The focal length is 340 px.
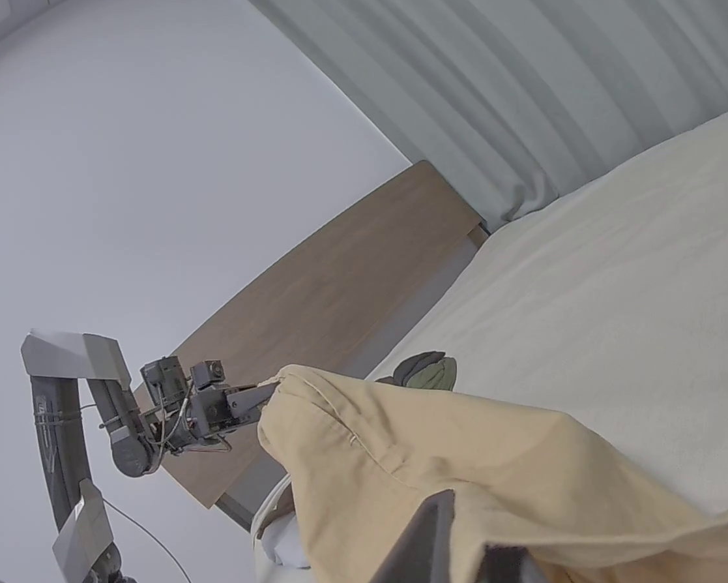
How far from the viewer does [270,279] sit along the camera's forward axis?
115.1 centimetres

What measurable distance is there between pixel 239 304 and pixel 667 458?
1.13 metres

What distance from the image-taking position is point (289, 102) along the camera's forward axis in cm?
145.1

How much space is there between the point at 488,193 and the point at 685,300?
1.16 meters

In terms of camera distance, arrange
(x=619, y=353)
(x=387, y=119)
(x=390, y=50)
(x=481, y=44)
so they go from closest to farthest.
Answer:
(x=619, y=353) < (x=481, y=44) < (x=390, y=50) < (x=387, y=119)

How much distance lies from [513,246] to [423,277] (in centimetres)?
39.9

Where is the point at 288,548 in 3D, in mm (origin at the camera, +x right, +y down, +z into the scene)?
(-146, 407, 473)

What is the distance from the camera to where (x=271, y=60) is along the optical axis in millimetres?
1473

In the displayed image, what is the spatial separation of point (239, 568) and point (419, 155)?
1704mm

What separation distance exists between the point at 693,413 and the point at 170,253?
1.37 meters

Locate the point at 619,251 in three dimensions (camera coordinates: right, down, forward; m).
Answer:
(0.419, -0.076, 0.457)

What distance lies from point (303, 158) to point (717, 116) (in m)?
1.47

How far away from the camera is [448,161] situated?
1363 millimetres

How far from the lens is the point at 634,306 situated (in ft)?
1.07

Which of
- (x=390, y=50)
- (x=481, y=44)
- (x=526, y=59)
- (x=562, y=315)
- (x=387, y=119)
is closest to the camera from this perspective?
(x=562, y=315)

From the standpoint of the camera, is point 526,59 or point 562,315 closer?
point 562,315

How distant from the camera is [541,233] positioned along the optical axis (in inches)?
34.85

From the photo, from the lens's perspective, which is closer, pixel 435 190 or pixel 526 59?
pixel 526 59

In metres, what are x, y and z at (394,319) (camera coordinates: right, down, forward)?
(0.111, 0.104, 1.247)

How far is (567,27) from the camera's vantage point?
745 millimetres

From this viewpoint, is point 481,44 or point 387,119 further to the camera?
point 387,119

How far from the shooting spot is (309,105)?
1.48m

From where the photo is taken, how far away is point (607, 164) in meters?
0.91
